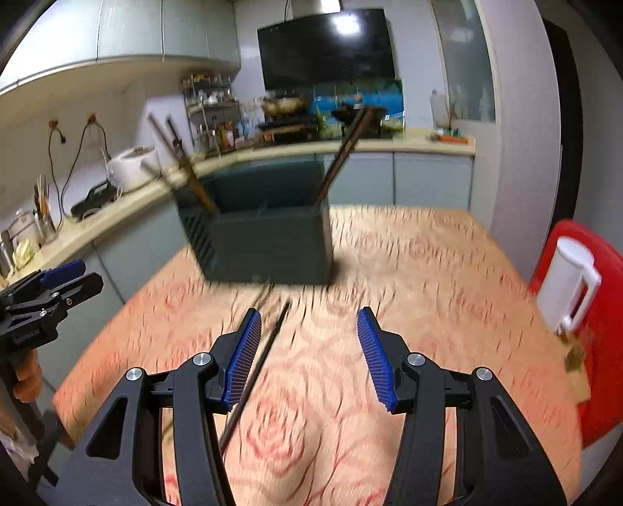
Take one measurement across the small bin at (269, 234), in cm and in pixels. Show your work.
Real size ≈ 16.0 cm
Edge pixels: (250, 167), (257, 282)
Size in the image = √((257 - 250)² + (282 - 167)²) = 115 px
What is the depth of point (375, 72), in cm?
107.2
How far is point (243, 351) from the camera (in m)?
0.09
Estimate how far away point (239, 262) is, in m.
0.33
